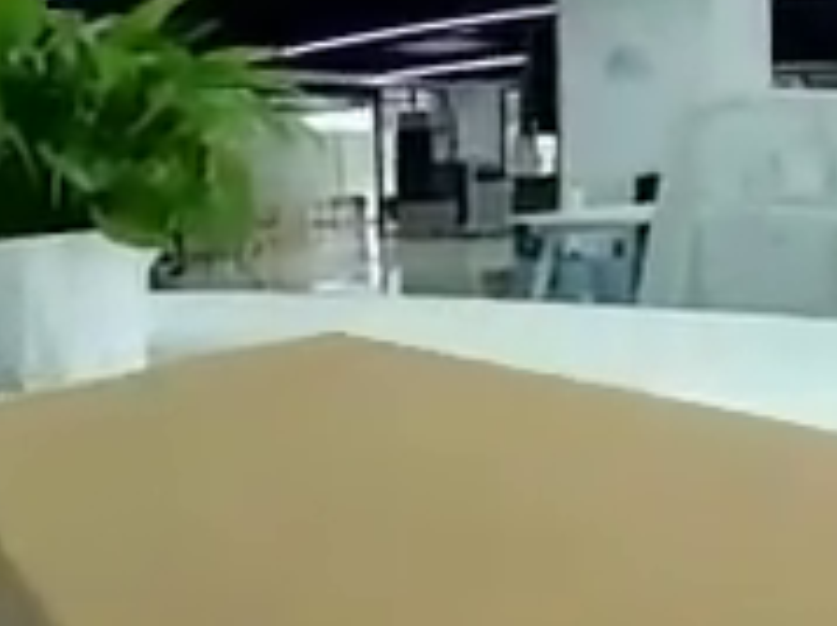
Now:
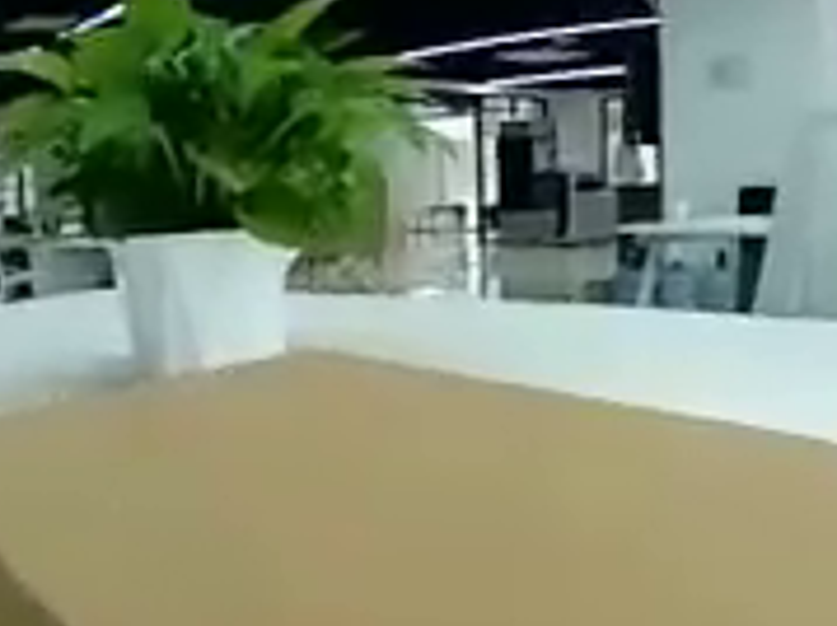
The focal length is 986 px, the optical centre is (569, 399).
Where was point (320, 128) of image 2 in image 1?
[179, 123]
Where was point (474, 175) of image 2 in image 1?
[373, 167]
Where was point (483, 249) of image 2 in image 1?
[384, 242]
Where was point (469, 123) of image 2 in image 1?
[369, 115]
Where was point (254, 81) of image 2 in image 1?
[111, 76]
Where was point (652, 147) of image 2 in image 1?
[549, 136]
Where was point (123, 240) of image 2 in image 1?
out of view
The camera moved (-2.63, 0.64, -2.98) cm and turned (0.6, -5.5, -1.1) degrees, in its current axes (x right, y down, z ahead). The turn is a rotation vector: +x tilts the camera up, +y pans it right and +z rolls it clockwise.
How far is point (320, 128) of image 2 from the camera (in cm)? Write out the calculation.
Same point in image 1: (179, 123)
Lens distortion: too large to triangulate
Depth by eye ≈ 73.0 cm
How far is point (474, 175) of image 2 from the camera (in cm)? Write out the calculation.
Same point in image 1: (373, 167)
Lens distortion: too large to triangulate
Depth by eye ≈ 532.4 cm
